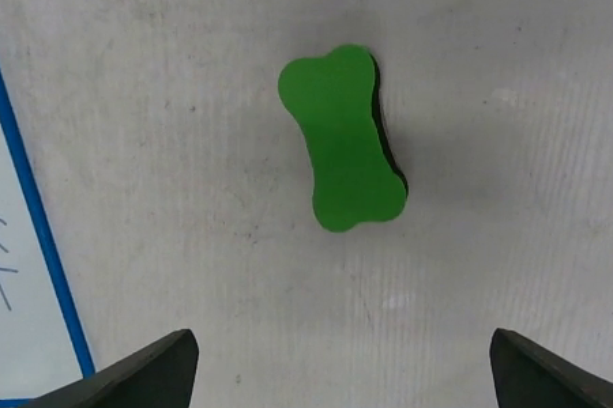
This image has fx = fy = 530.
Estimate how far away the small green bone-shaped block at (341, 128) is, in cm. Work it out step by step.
Physical span ≈ 6.7 cm
Opposite edges: (321, 58), (369, 221)
Span in pixels = √((369 - 321)² + (221 - 58)²) = 170 px
Distance from the camera = focal length · physical span / span in pixels = 530 · 6.7 / 170 = 20.9 cm
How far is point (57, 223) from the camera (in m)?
0.269
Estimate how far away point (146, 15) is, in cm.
22.9
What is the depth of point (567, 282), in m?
0.234
